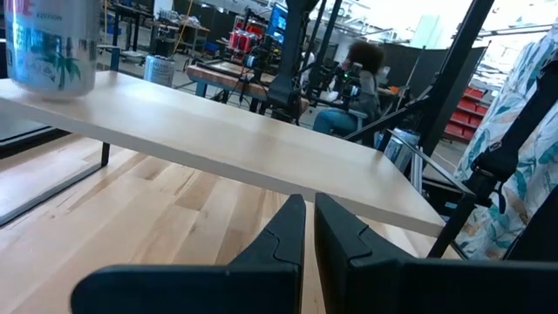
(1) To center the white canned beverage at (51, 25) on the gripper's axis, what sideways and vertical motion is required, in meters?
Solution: left: 0.185 meters, up: 0.078 meters
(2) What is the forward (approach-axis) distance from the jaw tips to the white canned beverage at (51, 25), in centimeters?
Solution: 13.7 centimeters
